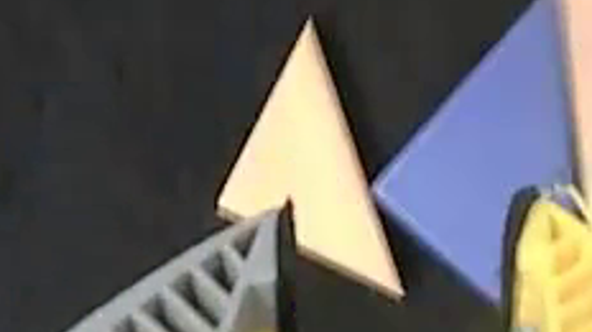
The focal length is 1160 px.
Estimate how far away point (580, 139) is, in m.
0.19
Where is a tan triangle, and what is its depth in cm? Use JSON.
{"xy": [312, 167], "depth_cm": 19.9}
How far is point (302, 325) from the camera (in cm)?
20.2
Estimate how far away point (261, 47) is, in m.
0.20
